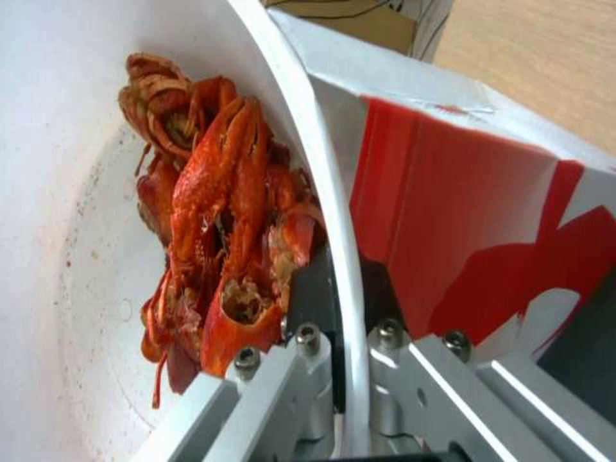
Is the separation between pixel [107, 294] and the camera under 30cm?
Yes
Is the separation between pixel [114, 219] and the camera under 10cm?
No
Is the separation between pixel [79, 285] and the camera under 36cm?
Yes
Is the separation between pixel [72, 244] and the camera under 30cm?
Yes
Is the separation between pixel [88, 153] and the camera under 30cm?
Yes
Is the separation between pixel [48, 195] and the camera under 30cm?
Yes
